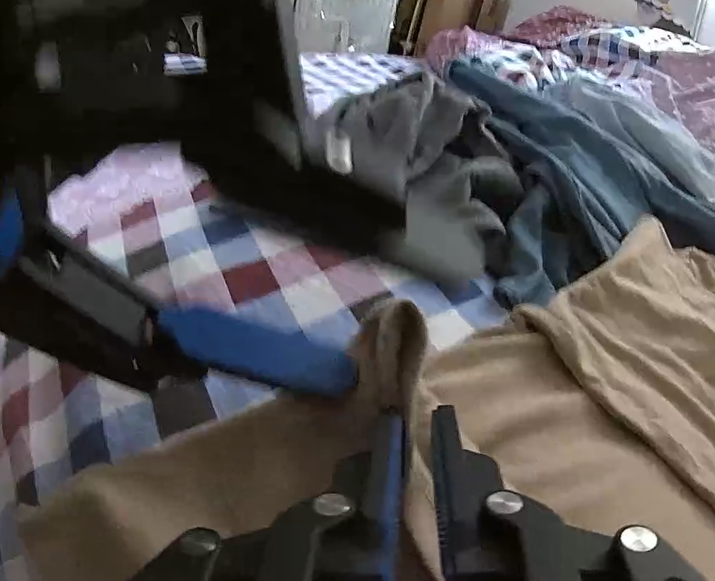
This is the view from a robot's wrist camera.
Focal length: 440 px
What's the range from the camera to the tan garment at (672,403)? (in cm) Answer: Looks like 16.9cm.
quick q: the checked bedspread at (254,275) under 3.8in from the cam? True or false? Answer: false
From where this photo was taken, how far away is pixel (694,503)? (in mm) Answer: The camera is 122mm from pixel (694,503).
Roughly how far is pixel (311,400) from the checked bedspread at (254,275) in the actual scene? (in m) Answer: Looks like 0.094m.
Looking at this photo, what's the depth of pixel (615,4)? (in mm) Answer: 961mm.
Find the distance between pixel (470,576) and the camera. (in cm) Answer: Its depth is about 6.3cm.
